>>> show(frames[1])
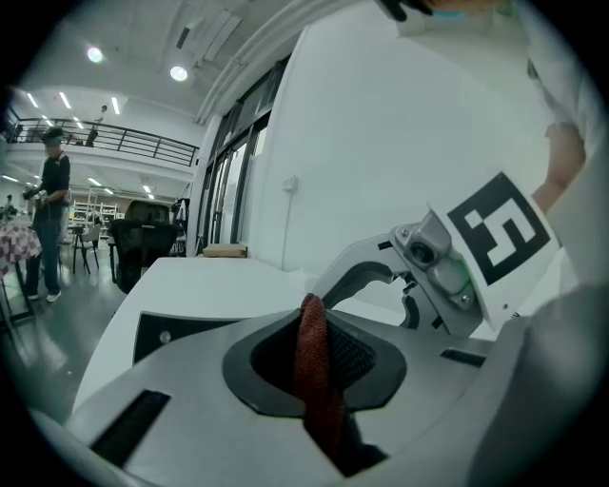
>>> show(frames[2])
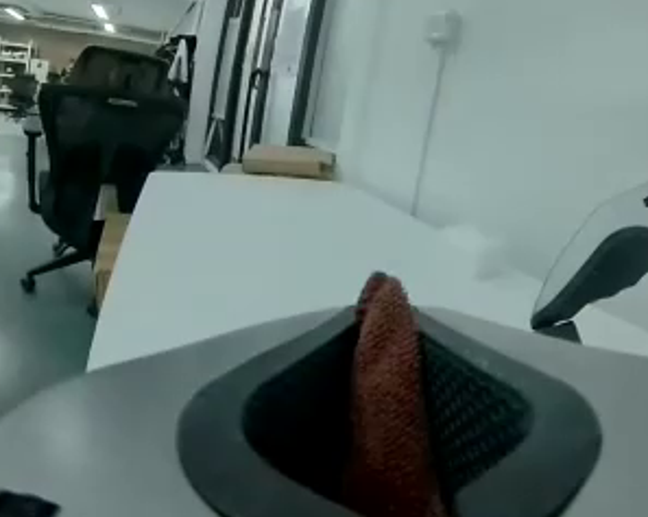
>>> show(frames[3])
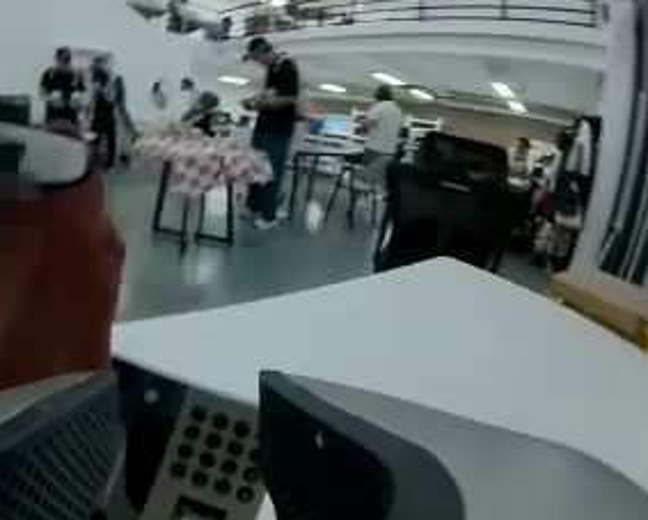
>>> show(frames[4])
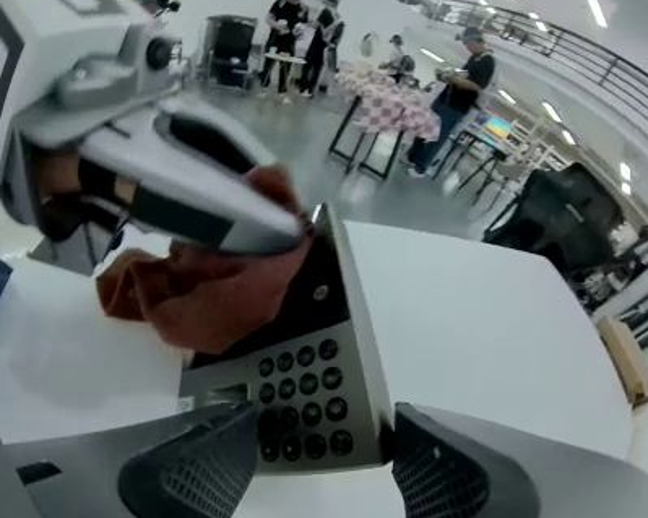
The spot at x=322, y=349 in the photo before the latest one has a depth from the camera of 47.7 centimeters.
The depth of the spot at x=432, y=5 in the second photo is 66.0 centimeters.
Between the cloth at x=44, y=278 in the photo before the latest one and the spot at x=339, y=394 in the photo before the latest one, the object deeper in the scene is the cloth at x=44, y=278 in the photo before the latest one.
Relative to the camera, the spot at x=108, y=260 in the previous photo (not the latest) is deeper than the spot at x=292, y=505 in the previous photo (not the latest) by 7.1 centimeters.
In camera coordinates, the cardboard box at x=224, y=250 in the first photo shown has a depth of 90.5 centimeters.
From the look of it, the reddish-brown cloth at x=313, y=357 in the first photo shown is 6.9 centimeters from the camera.
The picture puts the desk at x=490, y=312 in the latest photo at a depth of 34.2 centimeters.
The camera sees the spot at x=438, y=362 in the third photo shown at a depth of 52.2 centimeters.
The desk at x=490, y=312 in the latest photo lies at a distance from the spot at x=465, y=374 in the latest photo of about 14.1 centimeters.
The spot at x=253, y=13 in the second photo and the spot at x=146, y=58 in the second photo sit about 231.0 centimeters from each other.
